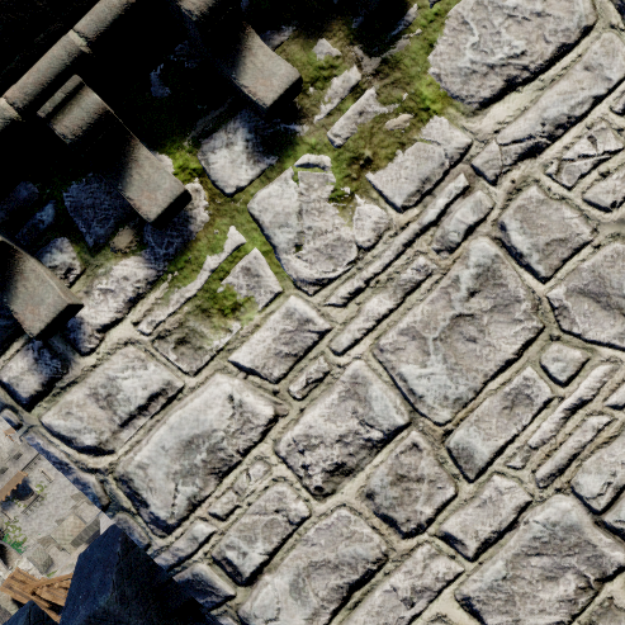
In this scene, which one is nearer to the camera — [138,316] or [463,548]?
[138,316]

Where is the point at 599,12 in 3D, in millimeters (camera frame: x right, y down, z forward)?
(1928, -2041, 2895)

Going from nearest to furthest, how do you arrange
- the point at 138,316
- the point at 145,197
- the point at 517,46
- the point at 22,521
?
1. the point at 145,197
2. the point at 138,316
3. the point at 517,46
4. the point at 22,521

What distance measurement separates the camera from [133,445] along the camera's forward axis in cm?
262

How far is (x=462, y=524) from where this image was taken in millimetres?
2907

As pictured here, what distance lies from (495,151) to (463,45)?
2.42 feet

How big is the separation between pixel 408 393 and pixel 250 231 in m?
1.54

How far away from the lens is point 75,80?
2166 mm

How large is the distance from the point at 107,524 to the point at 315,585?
15.5 metres

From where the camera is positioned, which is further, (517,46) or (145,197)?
(517,46)

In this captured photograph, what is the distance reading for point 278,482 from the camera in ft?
9.01

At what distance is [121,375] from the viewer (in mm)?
2600

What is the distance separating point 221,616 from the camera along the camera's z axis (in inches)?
111

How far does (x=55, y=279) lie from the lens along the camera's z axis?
2.47 meters

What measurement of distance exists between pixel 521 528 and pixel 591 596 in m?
0.73

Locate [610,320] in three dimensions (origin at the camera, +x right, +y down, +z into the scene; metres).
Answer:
(2.06, 0.05, 2.98)

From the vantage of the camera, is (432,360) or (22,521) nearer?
(432,360)

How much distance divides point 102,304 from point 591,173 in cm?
343

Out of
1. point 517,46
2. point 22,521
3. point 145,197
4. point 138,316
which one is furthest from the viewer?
point 22,521

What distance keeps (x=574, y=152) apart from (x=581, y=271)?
816 millimetres

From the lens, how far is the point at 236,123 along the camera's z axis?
2.63m

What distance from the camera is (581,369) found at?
9.74ft

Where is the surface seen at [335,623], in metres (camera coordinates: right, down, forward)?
(0.15, 2.15, 2.83)
